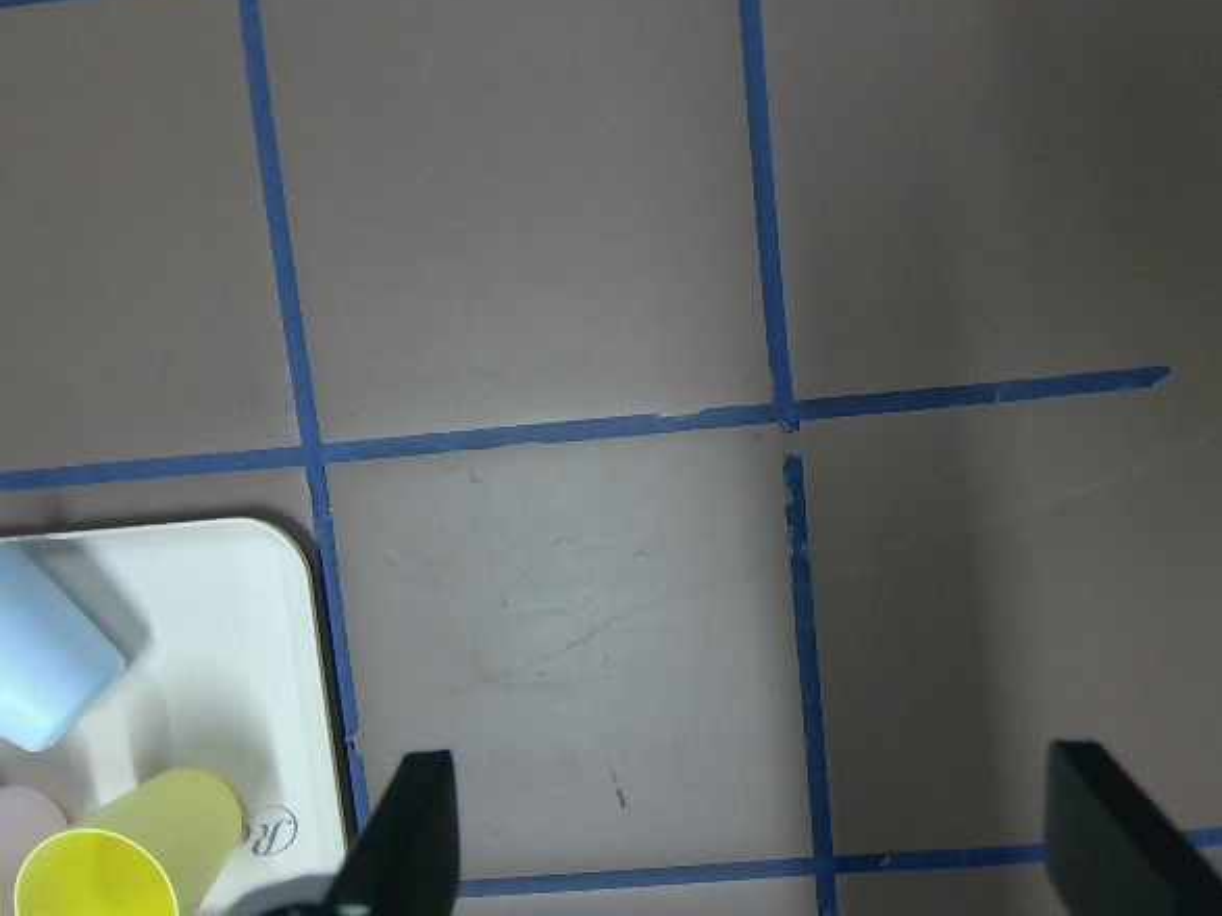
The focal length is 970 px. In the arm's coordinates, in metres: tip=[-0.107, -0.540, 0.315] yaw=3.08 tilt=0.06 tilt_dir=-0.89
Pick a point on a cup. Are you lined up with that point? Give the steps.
Cup: at (150, 852)
Where the gripper would land: (727, 488)
Gap right in the image: about -0.263 m
Gap up in the image: about -0.150 m
Image right, in the arm's axes = (cos(yaw), sin(yaw)) = (cos(3.08), sin(3.08)) = (-0.998, 0.062)
Image up, in the arm's axes = (-sin(yaw), cos(yaw)) = (-0.062, -0.998)
Move = gap right * image right + gap up * image up = -0.263 * (-0.998, 0.062) + (-0.150) * (-0.062, -0.998) = (0.272, 0.133) m
Goal = tip + move = (-0.107, -0.540) + (0.272, 0.133) = (0.165, -0.407) m
Length of the move = sqrt(0.272^2 + 0.133^2) = 0.303 m
Lined up (within 0.02 m)? 0.303 >= 0.02, so no
